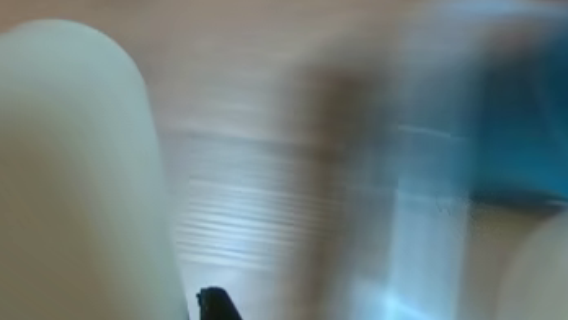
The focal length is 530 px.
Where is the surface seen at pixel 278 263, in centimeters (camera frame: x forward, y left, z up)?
(36.7, 0.5, -6.9)

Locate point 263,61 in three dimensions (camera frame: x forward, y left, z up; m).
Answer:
(0.376, 0.015, 0.070)

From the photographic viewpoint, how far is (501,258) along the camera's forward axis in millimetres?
409

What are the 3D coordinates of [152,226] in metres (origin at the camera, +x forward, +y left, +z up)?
(0.346, 0.087, -0.044)

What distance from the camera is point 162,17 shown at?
35.8 centimetres

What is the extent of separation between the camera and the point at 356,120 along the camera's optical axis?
1.283 ft

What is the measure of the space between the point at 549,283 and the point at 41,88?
1.237ft

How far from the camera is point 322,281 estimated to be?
37.5cm

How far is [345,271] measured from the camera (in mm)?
379

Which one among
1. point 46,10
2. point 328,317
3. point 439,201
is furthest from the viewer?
point 439,201

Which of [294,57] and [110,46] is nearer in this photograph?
[110,46]

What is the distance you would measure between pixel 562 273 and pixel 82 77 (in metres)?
0.360

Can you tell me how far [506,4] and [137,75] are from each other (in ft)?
0.947

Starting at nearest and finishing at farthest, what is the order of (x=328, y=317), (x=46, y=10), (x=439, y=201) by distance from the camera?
(x=46, y=10) < (x=328, y=317) < (x=439, y=201)

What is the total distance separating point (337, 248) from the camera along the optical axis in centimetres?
37.9

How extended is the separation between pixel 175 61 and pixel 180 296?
158 mm

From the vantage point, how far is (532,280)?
0.414 meters

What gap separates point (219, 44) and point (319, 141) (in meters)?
0.097

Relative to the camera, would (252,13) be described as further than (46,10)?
Yes

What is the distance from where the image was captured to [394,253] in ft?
1.277

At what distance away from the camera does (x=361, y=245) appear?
1.260 ft

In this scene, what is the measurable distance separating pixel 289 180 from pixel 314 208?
1.00 inches

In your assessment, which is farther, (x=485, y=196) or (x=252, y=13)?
(x=485, y=196)
